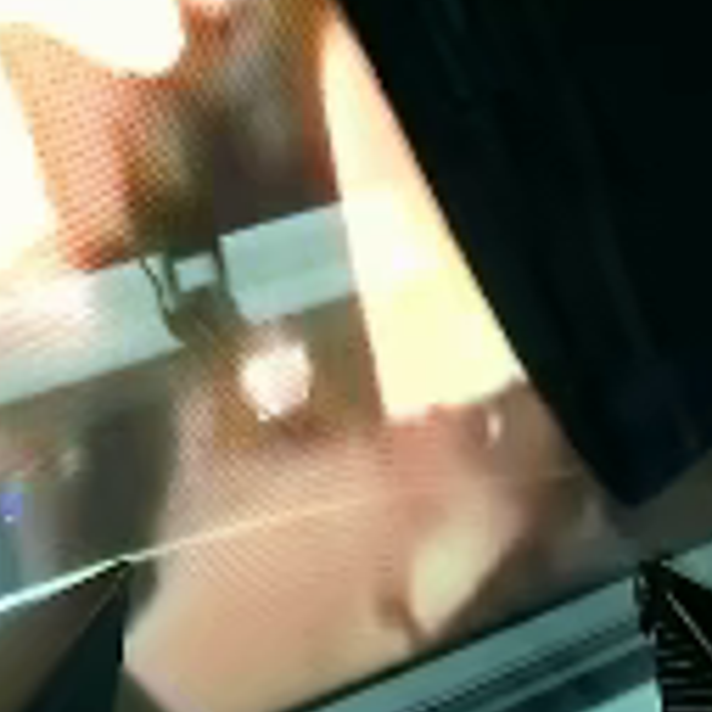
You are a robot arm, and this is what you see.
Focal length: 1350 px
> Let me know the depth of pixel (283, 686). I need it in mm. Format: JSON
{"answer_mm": 286}
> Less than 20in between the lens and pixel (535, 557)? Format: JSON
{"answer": true}
